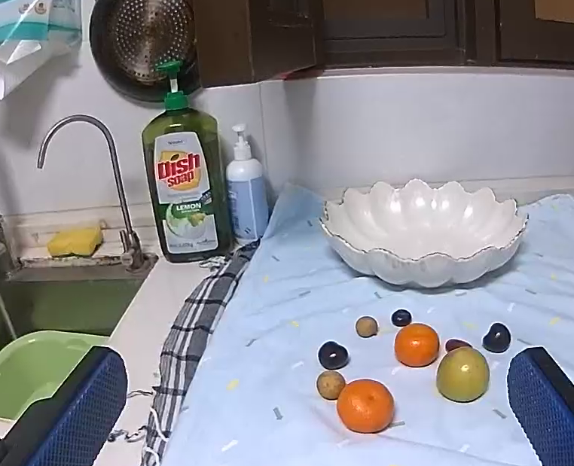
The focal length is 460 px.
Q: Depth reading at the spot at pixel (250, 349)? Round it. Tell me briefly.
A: 48 cm or so.
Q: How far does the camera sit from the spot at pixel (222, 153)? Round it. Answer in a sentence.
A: I'd estimate 74 cm.
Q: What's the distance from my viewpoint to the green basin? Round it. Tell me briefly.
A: Estimated at 72 cm.
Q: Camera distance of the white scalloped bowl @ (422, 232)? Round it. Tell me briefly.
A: About 70 cm.
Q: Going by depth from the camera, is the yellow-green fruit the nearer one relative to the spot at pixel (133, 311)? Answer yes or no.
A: yes
